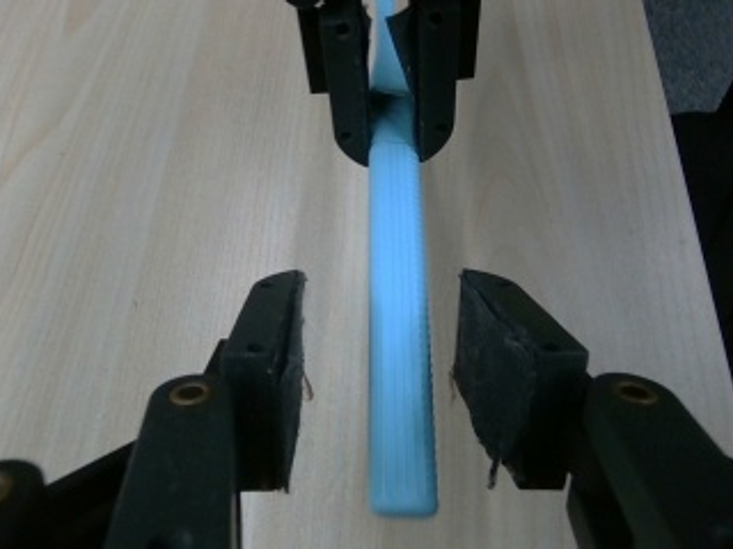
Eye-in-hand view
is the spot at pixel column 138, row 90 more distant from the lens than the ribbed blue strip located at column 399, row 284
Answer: Yes.
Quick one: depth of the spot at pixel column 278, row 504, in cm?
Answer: Looks like 14.3cm.
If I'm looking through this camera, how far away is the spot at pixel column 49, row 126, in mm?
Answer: 202mm from the camera.
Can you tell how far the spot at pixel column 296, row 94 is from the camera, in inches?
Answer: 7.9in or so.
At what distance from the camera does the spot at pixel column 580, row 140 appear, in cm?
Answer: About 18.5cm from the camera.
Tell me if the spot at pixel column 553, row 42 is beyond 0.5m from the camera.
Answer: No.
